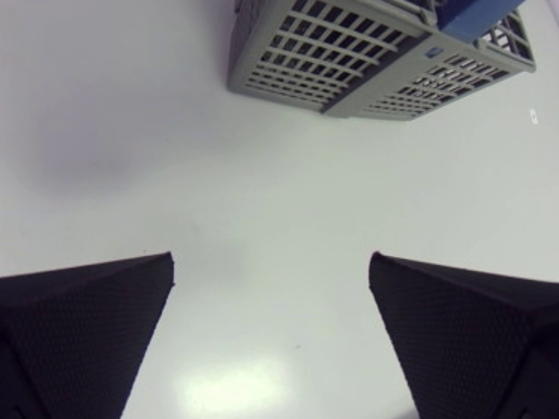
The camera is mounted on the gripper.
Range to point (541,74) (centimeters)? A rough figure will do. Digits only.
35
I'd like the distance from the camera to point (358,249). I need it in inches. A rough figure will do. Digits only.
9
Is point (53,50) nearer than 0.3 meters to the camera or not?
yes
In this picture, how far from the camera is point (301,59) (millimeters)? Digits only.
153
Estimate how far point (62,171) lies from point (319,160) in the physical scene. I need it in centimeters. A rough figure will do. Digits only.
16
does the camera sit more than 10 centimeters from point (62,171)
yes
